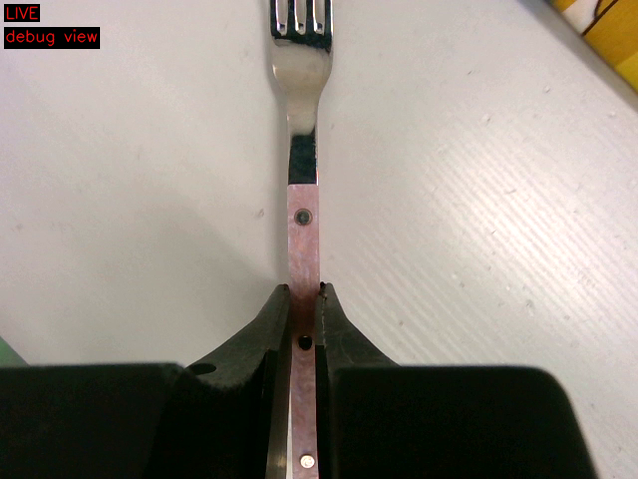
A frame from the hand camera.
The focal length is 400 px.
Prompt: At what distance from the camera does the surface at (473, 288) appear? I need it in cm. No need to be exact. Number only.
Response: 16

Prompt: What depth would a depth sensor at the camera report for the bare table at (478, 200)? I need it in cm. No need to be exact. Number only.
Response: 15

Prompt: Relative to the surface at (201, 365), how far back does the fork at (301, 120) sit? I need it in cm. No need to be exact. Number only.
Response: 7

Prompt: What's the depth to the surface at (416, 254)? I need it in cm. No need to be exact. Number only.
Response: 16

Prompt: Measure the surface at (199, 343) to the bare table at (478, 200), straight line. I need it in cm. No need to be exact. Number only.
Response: 13

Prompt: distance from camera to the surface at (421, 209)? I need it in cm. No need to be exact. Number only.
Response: 16

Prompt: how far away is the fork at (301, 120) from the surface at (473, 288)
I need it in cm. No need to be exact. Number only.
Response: 9

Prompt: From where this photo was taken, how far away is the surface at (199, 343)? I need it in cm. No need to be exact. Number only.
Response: 16

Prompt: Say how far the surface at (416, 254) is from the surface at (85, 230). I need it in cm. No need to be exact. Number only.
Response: 13

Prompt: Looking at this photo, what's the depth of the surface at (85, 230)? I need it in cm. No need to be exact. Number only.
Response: 16

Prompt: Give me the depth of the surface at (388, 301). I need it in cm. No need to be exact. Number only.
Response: 16

